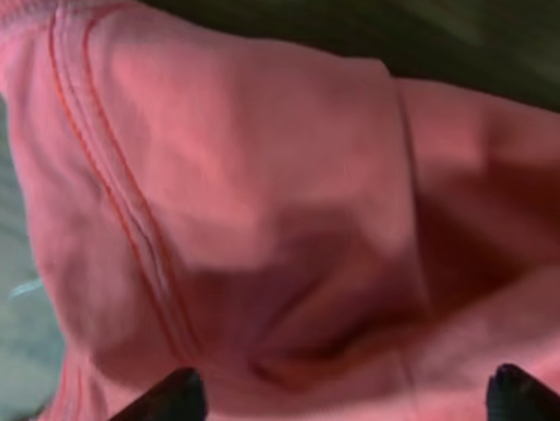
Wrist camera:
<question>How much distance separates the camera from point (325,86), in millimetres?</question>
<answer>119 mm</answer>
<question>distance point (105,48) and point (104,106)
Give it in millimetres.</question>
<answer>13 mm</answer>
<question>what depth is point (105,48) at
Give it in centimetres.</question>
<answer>11.3 cm</answer>
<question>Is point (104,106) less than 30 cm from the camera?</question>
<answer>yes</answer>
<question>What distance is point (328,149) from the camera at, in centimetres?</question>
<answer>12.4 cm</answer>
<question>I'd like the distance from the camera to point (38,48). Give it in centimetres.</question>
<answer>11.4 cm</answer>
